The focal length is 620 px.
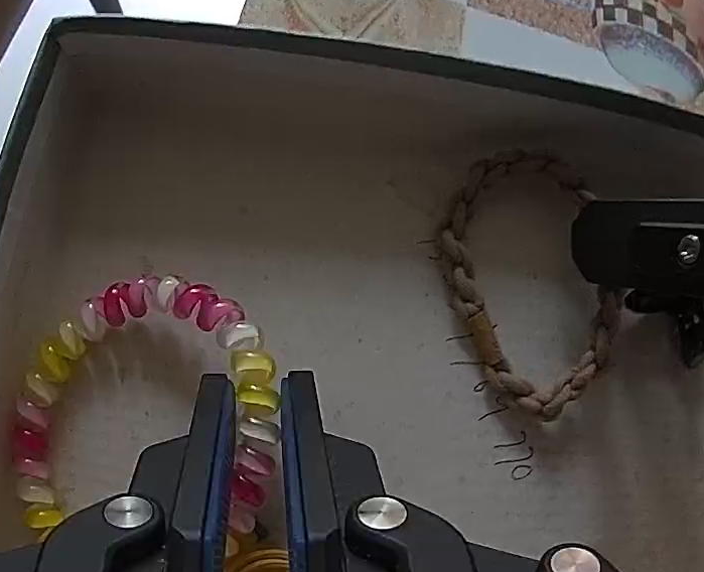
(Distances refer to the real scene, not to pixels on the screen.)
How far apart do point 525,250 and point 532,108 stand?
3.6cm

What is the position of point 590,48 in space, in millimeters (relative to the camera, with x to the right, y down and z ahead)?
(79, -73, 180)

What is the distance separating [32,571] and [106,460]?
0.208ft

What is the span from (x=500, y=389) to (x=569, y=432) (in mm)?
23

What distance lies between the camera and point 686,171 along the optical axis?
0.16 m

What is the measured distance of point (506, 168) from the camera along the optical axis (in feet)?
0.52

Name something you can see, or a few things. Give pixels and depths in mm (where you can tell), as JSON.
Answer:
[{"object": "braided rope bracelet", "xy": [466, 310]}, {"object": "shallow box", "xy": [13, 189], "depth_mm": 116}]

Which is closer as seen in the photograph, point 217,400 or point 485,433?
point 217,400

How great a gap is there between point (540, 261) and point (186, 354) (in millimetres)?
91

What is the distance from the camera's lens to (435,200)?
0.15 m

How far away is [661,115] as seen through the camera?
139mm

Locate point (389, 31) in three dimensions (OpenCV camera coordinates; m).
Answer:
(0.012, -0.073, 0.170)

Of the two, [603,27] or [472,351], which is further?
[603,27]

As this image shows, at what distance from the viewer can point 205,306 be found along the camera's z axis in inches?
5.31

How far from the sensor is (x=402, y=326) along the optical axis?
0.485 ft

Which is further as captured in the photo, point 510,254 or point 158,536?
point 510,254

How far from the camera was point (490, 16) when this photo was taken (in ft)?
0.58

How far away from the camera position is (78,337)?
0.13 m
